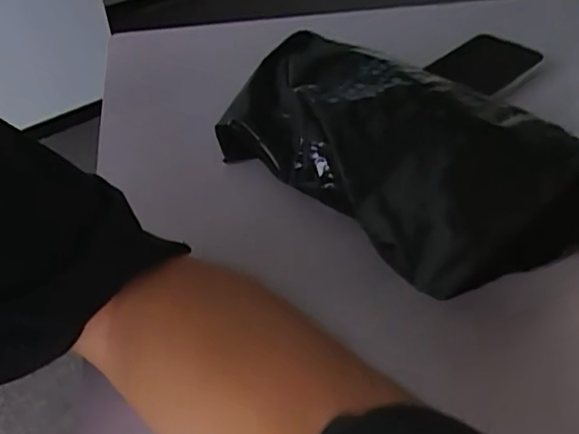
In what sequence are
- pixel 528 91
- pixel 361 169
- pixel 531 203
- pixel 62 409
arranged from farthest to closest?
pixel 62 409 > pixel 528 91 > pixel 361 169 > pixel 531 203

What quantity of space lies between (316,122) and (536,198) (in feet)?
0.487

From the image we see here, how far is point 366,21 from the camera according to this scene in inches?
25.15

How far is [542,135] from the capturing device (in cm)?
32.7

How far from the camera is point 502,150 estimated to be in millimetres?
317

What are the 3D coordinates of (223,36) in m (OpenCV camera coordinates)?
(-0.076, -0.208, 0.656)

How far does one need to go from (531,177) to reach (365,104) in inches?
4.40

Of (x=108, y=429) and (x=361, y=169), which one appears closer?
(x=108, y=429)

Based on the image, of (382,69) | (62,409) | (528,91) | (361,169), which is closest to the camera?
(361,169)

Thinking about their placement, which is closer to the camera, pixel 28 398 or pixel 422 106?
pixel 422 106

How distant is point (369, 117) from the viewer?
35.8 centimetres

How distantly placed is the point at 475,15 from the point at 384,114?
40.6 cm

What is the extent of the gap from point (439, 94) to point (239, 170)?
0.527 feet

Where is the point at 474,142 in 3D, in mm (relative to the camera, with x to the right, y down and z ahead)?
(105, -43, 323)

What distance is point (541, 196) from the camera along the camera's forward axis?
0.296 m

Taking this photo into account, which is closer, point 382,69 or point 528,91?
point 382,69

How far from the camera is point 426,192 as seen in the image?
31.2cm

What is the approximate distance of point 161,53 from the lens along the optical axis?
0.747 meters

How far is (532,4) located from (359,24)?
0.232 metres

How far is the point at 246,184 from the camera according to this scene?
443mm

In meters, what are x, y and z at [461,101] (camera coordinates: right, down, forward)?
(0.108, -0.073, 0.357)

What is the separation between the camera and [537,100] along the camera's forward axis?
0.521 metres

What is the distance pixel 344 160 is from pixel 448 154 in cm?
6.6
